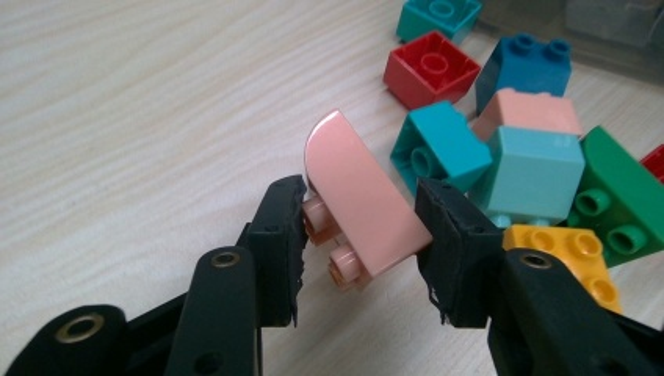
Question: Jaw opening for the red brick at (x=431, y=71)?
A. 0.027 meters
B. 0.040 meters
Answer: B. 0.040 meters

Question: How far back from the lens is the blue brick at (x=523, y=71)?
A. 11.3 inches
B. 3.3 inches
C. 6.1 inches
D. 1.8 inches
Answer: C. 6.1 inches

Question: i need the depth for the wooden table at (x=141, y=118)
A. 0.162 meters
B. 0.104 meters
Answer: A. 0.162 meters

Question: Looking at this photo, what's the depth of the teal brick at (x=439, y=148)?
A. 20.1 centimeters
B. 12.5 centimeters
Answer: B. 12.5 centimeters

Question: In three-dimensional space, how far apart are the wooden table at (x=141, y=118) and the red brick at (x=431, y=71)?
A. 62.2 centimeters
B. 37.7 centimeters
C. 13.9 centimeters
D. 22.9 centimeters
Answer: C. 13.9 centimeters

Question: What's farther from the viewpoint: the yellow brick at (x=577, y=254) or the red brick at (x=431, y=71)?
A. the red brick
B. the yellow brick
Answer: A. the red brick

